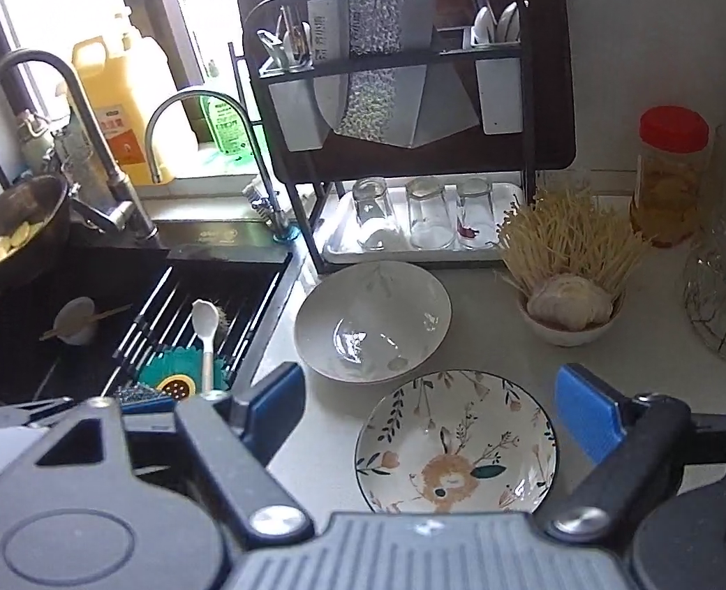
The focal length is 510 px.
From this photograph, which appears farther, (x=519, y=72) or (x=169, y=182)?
(x=169, y=182)

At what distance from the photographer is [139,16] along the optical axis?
797mm

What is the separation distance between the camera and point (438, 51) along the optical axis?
463 millimetres

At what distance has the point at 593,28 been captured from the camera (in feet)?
1.739

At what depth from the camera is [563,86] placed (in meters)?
0.548

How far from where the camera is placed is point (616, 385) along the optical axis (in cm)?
50.0

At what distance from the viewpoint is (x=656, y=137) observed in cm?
53.6

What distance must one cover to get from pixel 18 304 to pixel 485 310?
37.73 inches

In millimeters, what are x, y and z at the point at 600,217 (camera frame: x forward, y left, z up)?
(520, -260, 83)

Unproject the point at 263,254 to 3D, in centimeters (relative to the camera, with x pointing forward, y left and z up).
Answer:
(78.2, 15.3, 6.0)

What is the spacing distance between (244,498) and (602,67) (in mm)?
670

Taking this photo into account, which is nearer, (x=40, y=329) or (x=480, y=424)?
(x=480, y=424)

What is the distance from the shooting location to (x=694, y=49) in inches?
19.70

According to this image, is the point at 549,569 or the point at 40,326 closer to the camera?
the point at 549,569

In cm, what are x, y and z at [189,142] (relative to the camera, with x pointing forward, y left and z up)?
(94.4, 34.7, 28.8)

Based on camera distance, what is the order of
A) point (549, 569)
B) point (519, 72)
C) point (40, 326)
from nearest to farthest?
point (549, 569) < point (519, 72) < point (40, 326)

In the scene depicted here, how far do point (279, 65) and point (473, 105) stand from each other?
21.5cm

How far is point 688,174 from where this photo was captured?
1.779 feet

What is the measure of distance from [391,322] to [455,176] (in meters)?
0.208

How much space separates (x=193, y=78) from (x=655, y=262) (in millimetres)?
864

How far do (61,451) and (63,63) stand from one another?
78.9cm

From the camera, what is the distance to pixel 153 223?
3.017 ft

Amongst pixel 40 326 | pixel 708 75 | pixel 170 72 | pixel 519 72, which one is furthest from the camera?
pixel 40 326
